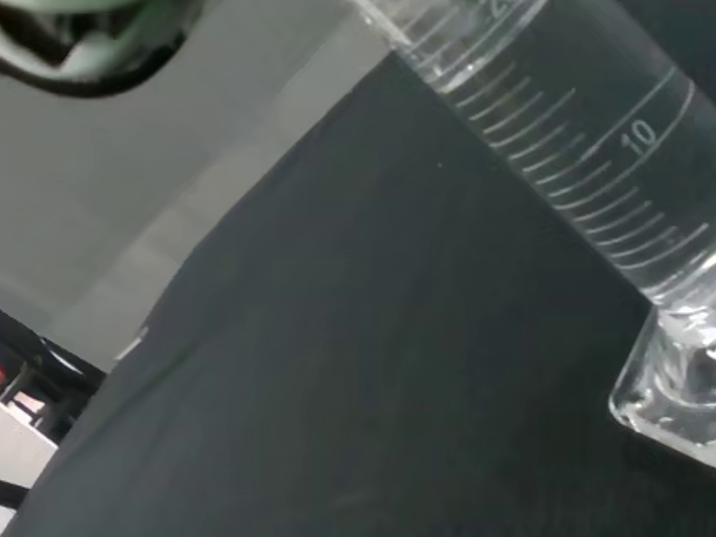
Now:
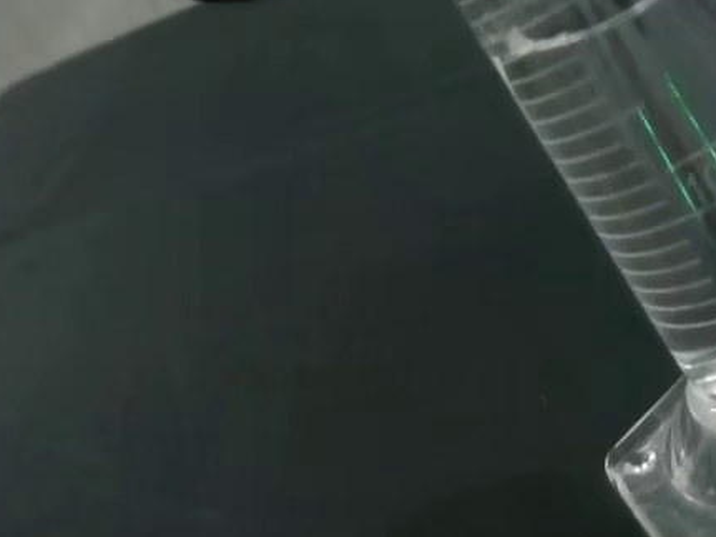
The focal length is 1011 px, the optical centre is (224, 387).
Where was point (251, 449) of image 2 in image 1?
[395, 419]
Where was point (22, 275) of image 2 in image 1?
[194, 382]
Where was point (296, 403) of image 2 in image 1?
[437, 355]
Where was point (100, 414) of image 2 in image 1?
[255, 459]
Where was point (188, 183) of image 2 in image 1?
[329, 236]
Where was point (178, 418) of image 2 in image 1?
[325, 426]
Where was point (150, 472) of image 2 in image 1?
[300, 487]
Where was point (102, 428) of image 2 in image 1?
[257, 470]
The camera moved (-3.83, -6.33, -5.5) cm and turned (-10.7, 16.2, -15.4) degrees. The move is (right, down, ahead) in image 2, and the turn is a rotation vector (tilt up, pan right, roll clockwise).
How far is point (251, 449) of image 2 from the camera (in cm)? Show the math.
In image 1: (395, 419)
Lens distortion: small
Without the rotation = (395, 419) rotated by (10.7, -16.2, 15.4) degrees = (121, 236)
Parallax in y = 236 - 449 = -213 px
Pixels from centre = 236 - 387 = -151 px
Depth = (focal length * move down - pixels from centre * move ahead) / parallax = (1011 * (-6.33) - (-151) * (-5.5)) / (-213) = (-6399.63 - 830.5) / (-213) = -7230.13 / (-213) = 33.9 cm
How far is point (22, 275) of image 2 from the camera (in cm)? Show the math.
In image 1: (194, 382)
Lens distortion: small
Without the rotation = (194, 382) rotated by (10.7, -16.2, 15.4) degrees = (-74, 138)
Parallax in y = 138 - 275 = -137 px
Pixels from centre = 138 - 387 = -249 px
Depth = (focal length * move down - pixels from centre * move ahead) / parallax = (1011 * (-6.33) - (-249) * (-5.5)) / (-137) = (-6399.63 - 1369.5) / (-137) = -7769.13 / (-137) = 56.7 cm
